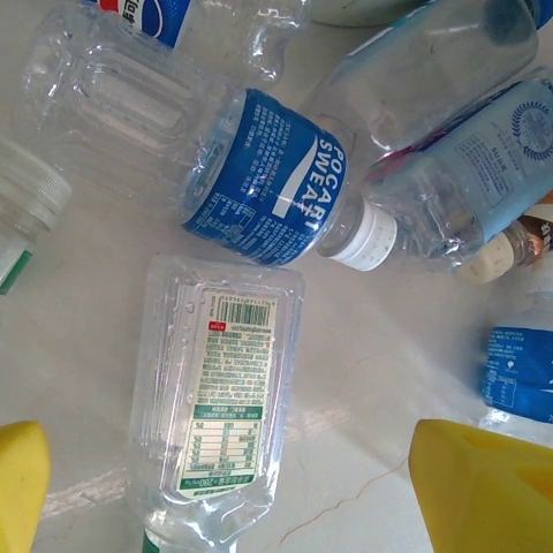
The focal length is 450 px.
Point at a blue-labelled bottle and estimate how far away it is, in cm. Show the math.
Pixel: (457, 187)
Opposite edges: (466, 111), (527, 209)
Size in the image = sqrt((527 - 466)^2 + (209 - 111)^2) = 115 px
Actual size: about 5.5 cm
Distance = focal length * actual size / size in the image = 450 * 5.5 / 115 = 21.5 cm
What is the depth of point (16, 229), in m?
0.160
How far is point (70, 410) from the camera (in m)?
0.202
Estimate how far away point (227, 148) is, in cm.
16.1
